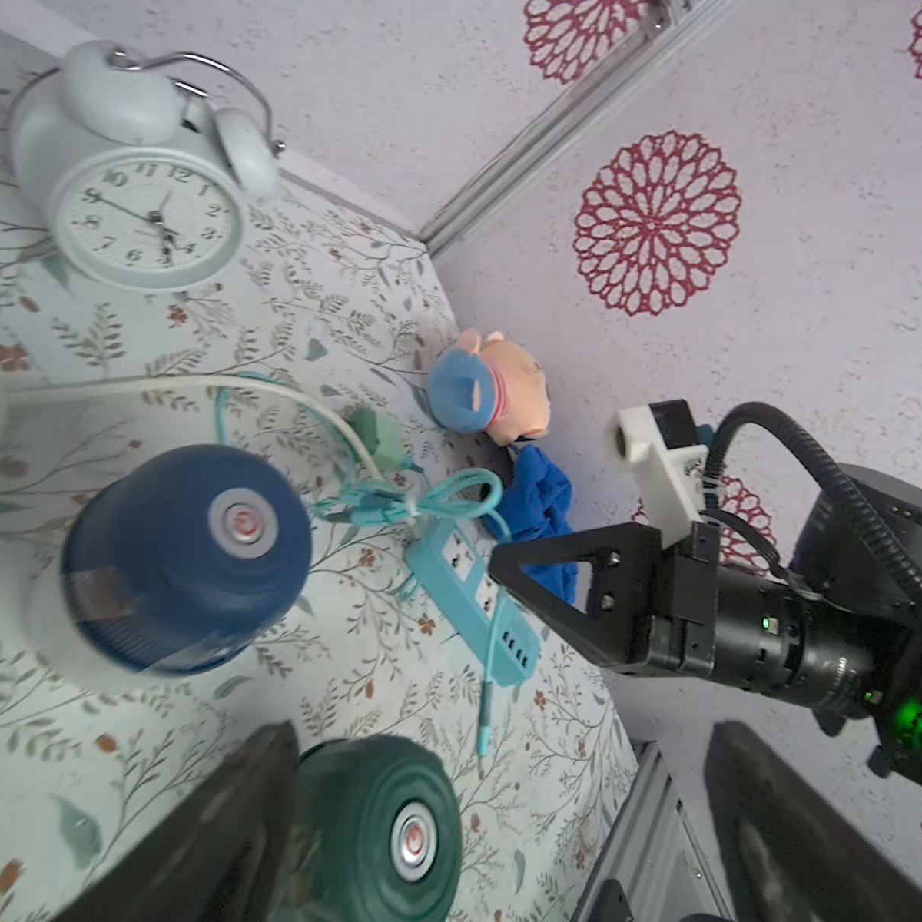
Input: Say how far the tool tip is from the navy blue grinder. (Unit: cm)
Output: 15.6
